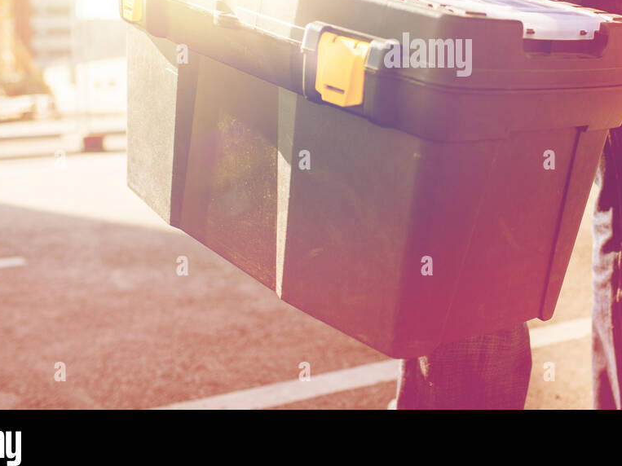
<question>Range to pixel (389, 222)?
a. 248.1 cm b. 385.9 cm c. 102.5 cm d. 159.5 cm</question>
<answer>c.</answer>
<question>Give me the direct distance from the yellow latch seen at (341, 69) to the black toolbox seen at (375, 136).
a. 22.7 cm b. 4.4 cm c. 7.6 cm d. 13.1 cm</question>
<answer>c.</answer>
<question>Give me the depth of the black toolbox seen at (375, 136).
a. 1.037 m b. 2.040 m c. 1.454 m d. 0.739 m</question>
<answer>a.</answer>
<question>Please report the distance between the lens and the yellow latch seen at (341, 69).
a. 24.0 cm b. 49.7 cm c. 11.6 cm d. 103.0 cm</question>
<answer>d.</answer>
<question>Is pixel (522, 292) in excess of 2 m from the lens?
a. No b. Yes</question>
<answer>a.</answer>
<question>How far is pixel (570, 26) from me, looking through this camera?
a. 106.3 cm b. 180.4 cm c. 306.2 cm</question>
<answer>a.</answer>
